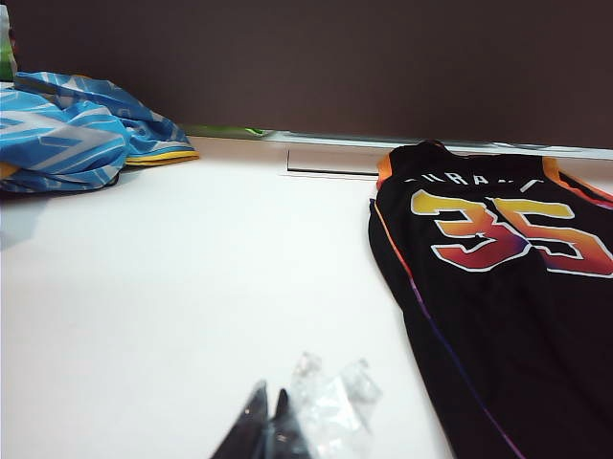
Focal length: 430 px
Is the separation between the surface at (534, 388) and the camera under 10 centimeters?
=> Nope.
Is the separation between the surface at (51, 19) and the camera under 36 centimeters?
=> Nope.
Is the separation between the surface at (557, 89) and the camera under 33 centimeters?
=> Nope.
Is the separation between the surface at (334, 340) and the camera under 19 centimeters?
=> Nope.
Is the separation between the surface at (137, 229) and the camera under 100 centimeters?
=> Yep.
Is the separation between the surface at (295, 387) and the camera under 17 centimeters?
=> Nope.
